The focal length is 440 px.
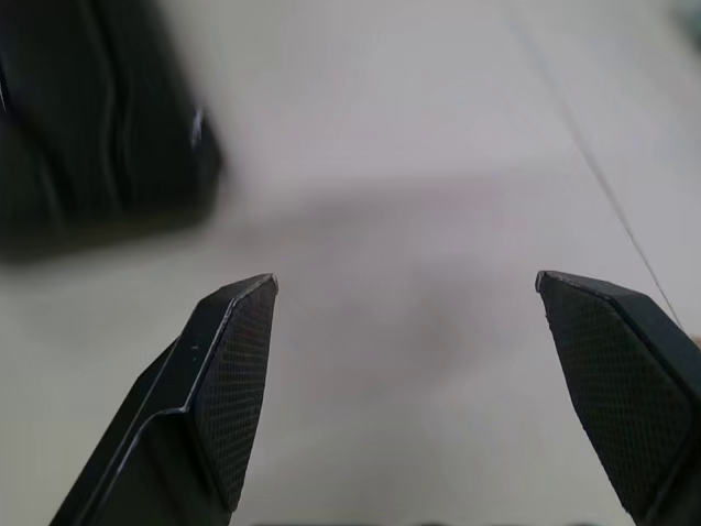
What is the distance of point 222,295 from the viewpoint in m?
0.077

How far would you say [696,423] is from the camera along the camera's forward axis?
0.180 feet

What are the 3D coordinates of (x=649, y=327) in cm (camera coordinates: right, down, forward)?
(4.6, 1.0, 6.6)

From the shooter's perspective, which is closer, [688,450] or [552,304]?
[688,450]

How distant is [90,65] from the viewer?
156 millimetres

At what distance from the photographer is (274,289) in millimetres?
102

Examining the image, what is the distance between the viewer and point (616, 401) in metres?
0.070

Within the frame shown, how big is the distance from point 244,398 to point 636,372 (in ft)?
0.207

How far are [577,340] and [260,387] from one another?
0.206 feet

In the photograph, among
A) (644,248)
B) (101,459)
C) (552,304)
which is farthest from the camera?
(644,248)

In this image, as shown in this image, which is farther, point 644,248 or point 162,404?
point 644,248

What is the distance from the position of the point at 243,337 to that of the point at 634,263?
0.829 ft

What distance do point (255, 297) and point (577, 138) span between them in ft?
0.885

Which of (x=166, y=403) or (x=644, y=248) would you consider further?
(x=644, y=248)

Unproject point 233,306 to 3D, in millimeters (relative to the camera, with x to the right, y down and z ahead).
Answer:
(-20, 7, 74)

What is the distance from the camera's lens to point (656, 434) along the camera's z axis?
62 mm

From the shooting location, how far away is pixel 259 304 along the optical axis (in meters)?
0.088

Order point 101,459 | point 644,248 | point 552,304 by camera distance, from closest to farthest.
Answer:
1. point 101,459
2. point 552,304
3. point 644,248

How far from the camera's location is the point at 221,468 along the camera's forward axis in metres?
0.065

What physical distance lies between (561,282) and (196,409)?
7.4cm

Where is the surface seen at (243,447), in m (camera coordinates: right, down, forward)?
(-0.018, 0.032, 0.074)

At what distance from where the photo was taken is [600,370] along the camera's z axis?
0.248 feet

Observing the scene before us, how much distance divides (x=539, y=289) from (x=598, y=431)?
0.035m
